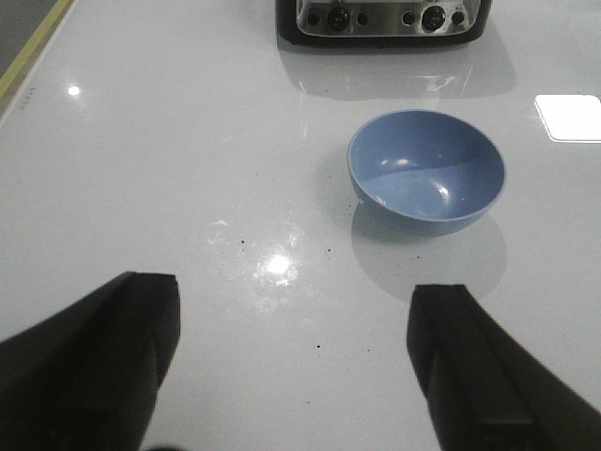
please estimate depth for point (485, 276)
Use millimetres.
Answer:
About 393 millimetres from the camera.
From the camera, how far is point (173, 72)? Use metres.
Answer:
0.580 metres, roughly.
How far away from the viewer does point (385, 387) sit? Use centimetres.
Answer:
Roughly 33.7 centimetres from the viewpoint.
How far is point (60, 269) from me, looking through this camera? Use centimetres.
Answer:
I'd say 40.1 centimetres.
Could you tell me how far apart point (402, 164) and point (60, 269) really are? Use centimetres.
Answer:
roughly 33.0 centimetres
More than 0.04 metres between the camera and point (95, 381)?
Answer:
yes
